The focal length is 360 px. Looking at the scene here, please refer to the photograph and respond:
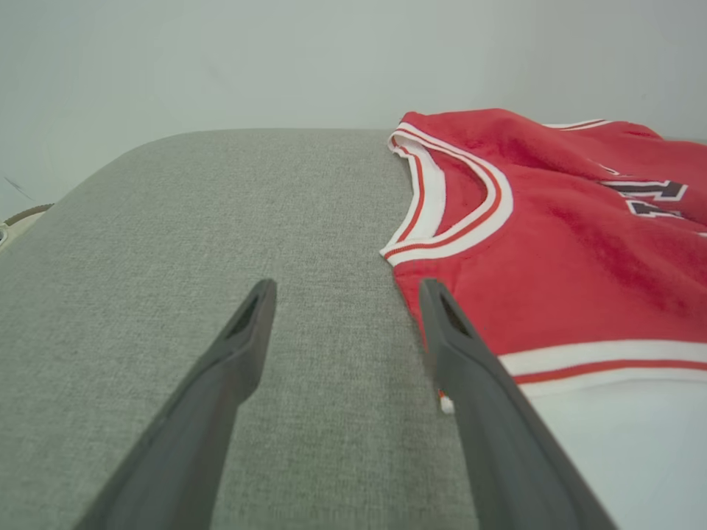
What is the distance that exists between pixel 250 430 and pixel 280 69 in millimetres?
441

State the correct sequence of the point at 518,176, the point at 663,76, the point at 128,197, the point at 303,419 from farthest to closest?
the point at 663,76
the point at 128,197
the point at 518,176
the point at 303,419

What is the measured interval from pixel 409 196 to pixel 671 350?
148 mm

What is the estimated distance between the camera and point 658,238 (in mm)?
160

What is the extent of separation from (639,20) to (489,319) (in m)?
0.453

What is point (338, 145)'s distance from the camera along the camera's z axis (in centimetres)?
29.9

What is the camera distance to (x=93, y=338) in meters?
0.156

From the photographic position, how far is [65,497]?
4.30 inches

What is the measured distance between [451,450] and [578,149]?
8.54 inches

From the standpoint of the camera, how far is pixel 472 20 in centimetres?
39.7

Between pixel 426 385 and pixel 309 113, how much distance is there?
1.406ft

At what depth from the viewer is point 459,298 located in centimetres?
15.3

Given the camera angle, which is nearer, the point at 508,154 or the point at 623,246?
the point at 623,246

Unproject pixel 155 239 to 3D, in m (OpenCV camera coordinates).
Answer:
(-0.119, -0.015, 0.209)

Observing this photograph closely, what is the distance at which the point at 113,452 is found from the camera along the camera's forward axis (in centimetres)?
11.9

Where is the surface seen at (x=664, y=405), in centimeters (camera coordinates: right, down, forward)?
(11.1, 5.0, 12.2)

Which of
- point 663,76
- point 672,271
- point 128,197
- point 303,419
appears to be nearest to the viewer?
point 303,419

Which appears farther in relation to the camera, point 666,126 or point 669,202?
point 666,126

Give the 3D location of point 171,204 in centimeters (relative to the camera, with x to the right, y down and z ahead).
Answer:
(-12.3, -4.1, 23.8)

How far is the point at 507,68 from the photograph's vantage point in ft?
1.389

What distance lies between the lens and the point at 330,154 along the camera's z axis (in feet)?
0.931

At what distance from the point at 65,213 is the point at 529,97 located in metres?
0.497

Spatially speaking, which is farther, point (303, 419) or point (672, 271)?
point (672, 271)
